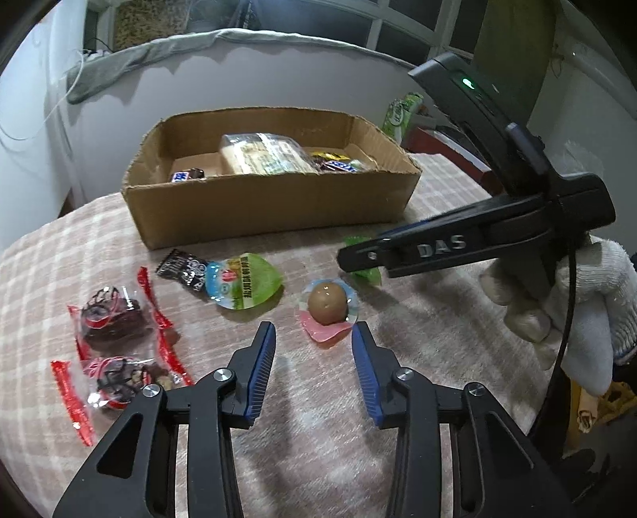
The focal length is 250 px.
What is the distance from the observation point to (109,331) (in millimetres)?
105

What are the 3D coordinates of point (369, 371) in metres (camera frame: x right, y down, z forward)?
(0.022, 0.041, 0.087)

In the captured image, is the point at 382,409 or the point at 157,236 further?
the point at 157,236

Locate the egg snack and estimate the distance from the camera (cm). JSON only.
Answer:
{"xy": [327, 305], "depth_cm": 15.7}

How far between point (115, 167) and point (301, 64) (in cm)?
59.5

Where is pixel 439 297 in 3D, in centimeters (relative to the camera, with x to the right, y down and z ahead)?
(10.9, 2.8, 19.2)

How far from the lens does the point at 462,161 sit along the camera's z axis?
677 mm

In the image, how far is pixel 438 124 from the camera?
94.7cm

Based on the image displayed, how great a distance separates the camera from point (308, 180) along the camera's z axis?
0.547 ft

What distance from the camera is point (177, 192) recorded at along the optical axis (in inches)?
5.49

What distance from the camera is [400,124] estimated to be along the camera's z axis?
2.540 feet

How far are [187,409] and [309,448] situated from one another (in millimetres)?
79

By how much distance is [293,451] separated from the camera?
10.5 cm

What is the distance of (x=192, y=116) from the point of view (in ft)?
0.750

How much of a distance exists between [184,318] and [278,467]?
0.110 meters

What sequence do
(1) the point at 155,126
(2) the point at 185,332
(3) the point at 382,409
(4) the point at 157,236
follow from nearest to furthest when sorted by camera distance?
1. (3) the point at 382,409
2. (2) the point at 185,332
3. (4) the point at 157,236
4. (1) the point at 155,126

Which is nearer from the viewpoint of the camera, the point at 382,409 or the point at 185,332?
the point at 382,409

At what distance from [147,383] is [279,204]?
148 millimetres
